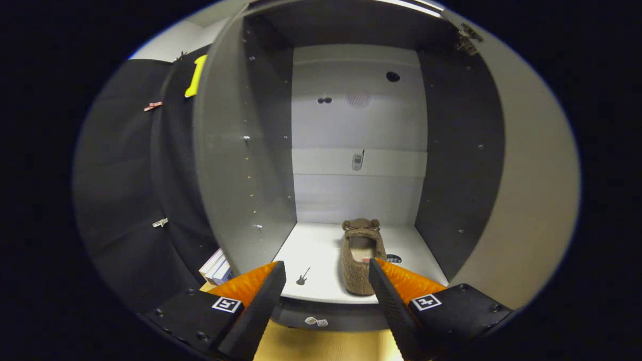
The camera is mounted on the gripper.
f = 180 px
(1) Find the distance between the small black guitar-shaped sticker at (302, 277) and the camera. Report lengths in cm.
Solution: The depth is 27.0 cm.
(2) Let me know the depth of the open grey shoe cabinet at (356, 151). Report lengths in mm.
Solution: Close to 416 mm.
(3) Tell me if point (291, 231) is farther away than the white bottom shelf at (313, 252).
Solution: Yes.
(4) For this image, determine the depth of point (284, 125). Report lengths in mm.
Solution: Its depth is about 384 mm.
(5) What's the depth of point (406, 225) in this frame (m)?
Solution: About 0.434 m.
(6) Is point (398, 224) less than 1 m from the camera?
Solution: Yes.
